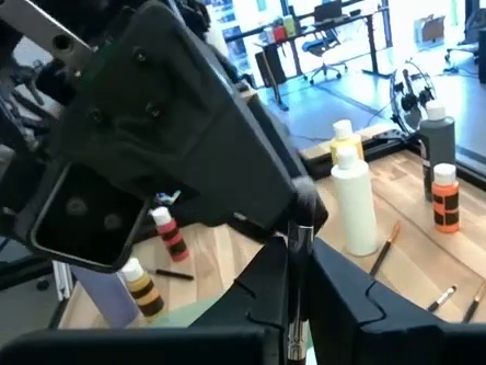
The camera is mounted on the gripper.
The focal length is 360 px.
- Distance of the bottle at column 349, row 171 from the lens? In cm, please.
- 47.1 cm
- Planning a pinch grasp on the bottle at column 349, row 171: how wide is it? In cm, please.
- 4.7 cm
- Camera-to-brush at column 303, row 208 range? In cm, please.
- 9.5 cm
